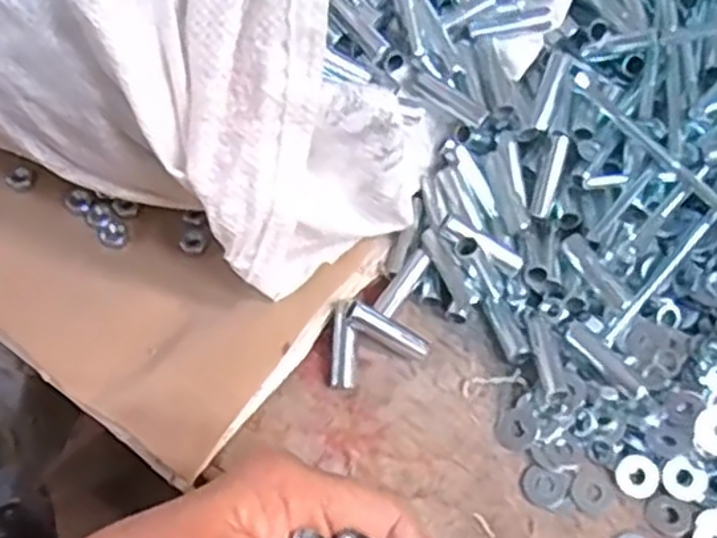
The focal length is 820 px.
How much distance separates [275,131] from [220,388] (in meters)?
0.129

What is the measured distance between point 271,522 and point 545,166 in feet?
0.802

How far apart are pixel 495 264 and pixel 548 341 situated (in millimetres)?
45

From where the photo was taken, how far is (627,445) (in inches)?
15.10

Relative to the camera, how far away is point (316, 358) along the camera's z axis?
400mm

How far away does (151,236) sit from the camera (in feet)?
1.409

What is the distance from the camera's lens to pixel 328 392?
393mm

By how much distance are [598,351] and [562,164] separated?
0.096 meters

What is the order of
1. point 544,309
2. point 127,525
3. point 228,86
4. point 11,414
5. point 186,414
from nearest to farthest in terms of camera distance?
point 127,525
point 228,86
point 186,414
point 544,309
point 11,414

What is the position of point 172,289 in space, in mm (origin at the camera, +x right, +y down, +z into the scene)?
(-94, 10, 412)

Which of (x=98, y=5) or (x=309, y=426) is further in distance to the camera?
(x=309, y=426)

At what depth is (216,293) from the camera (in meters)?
0.408

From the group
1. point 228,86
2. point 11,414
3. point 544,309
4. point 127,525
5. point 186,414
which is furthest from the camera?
point 11,414

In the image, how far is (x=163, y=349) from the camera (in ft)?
1.285

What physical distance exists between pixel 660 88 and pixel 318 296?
21.1 centimetres

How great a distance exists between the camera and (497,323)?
41.1cm

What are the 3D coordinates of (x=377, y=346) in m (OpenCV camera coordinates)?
(0.009, 0.038, 0.402)

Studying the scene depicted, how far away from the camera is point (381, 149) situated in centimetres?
34.8

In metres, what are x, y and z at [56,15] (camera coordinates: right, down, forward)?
(-0.111, -0.093, 0.297)

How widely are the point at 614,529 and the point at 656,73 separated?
23.3 cm

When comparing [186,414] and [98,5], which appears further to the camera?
[186,414]

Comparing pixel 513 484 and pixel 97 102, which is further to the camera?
pixel 513 484

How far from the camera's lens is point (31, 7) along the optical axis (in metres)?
0.296
